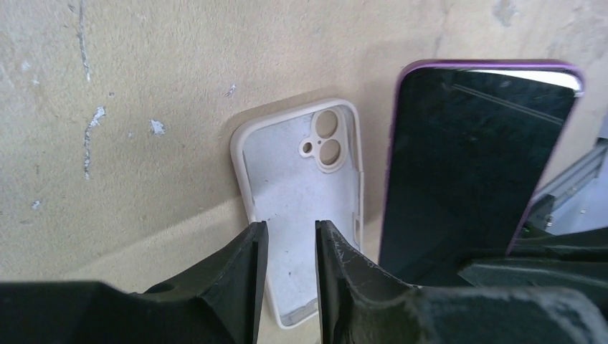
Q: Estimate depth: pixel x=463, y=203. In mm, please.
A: 159 millimeters.
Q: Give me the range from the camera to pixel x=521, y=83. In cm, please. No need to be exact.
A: 12 centimeters.
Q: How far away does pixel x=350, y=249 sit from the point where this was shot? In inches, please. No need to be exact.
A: 4 inches.
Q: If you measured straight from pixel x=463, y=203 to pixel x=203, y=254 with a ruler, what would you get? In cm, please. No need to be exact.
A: 14 centimeters.
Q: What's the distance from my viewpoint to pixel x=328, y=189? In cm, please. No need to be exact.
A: 20 centimeters.
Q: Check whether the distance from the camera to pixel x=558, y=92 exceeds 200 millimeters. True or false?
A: False.
